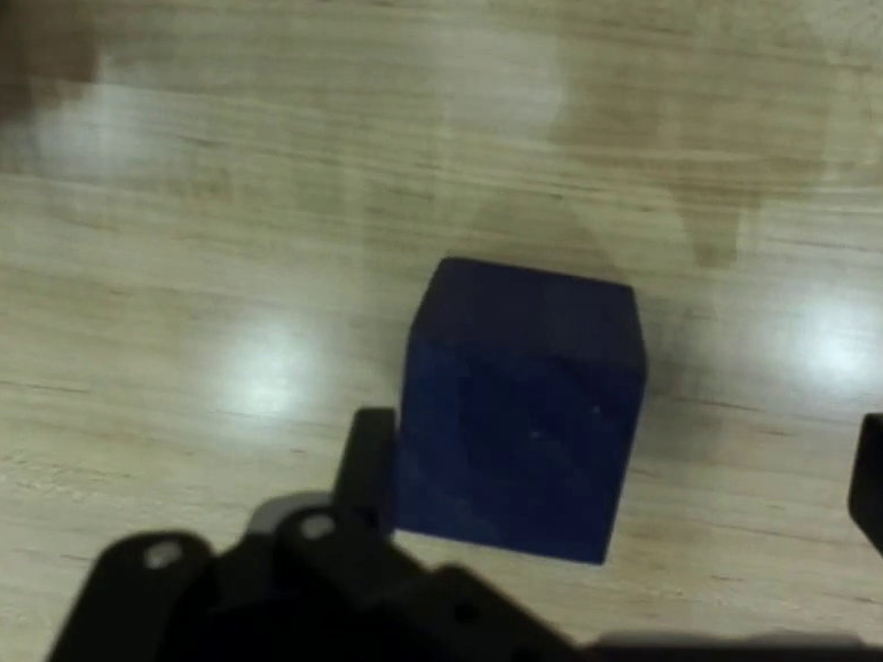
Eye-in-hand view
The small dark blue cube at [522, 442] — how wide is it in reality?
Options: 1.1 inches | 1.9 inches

1.9 inches

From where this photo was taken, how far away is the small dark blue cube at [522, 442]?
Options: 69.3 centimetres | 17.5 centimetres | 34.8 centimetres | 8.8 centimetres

17.5 centimetres

